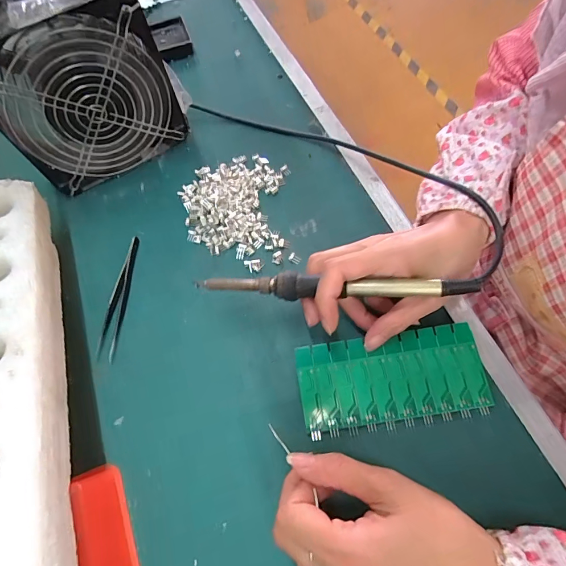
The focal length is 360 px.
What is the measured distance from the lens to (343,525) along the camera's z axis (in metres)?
0.190

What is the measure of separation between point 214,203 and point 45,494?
0.842 feet

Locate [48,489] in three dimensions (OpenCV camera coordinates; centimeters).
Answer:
(-12.9, 11.4, 19.7)

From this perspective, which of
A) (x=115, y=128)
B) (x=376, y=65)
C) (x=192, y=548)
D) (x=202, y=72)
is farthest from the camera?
(x=376, y=65)

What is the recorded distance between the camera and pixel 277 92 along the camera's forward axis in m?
0.428

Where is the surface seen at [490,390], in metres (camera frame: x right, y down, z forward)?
(0.156, 0.081, 0.269)

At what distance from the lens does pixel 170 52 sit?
0.455 metres

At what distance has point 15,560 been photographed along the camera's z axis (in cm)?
17.0

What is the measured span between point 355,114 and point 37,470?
1.891 meters

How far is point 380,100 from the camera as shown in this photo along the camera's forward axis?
1763 mm

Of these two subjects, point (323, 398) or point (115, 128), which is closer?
point (323, 398)

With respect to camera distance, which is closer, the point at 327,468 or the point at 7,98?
the point at 327,468

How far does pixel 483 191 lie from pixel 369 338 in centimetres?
14.5

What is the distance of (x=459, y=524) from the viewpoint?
191 millimetres

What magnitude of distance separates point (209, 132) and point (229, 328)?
23.5cm

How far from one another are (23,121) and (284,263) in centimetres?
25.2

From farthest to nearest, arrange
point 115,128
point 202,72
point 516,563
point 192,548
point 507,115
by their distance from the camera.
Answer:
point 202,72
point 115,128
point 507,115
point 192,548
point 516,563

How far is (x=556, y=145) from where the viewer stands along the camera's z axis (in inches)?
9.30

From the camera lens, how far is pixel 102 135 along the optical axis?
344 mm

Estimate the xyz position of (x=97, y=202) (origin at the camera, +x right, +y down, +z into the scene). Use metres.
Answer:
(-0.197, -0.086, 0.380)

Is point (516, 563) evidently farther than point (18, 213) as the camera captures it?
No

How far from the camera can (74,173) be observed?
0.360 m

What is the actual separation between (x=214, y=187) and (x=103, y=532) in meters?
0.294
